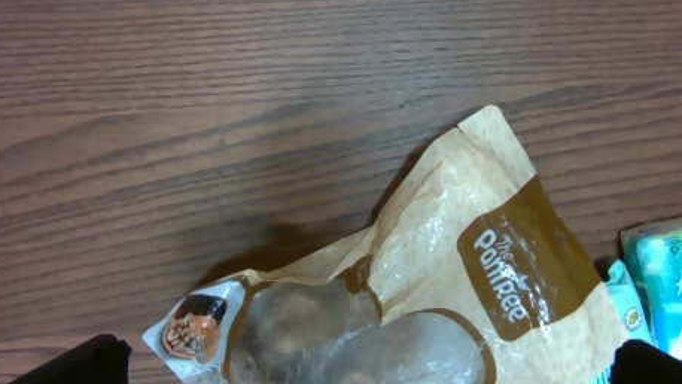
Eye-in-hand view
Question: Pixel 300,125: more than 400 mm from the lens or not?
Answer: no

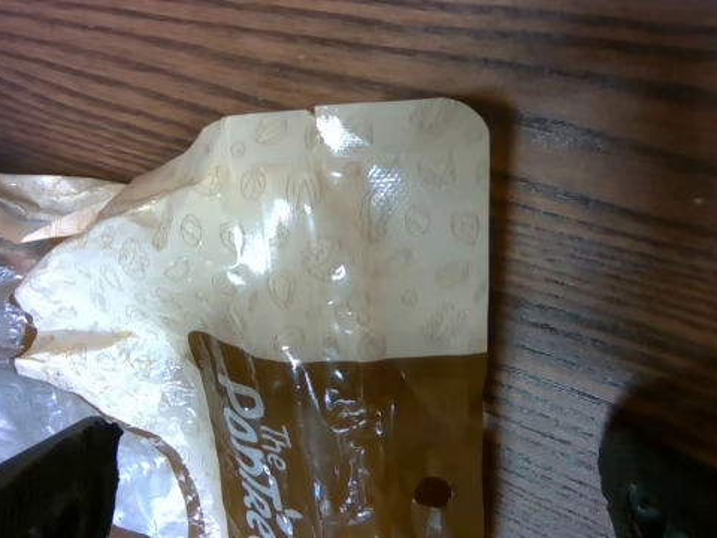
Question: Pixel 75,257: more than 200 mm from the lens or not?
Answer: no

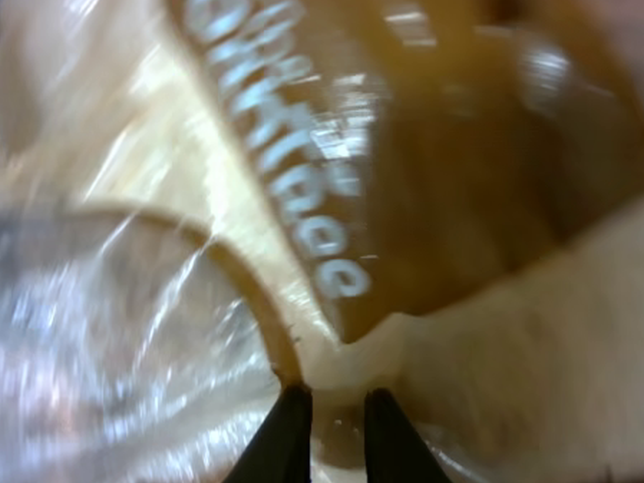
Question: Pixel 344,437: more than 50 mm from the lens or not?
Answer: yes

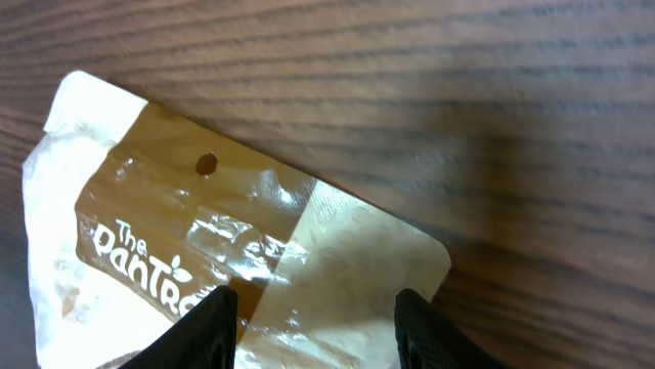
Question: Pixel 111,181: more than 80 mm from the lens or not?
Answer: yes

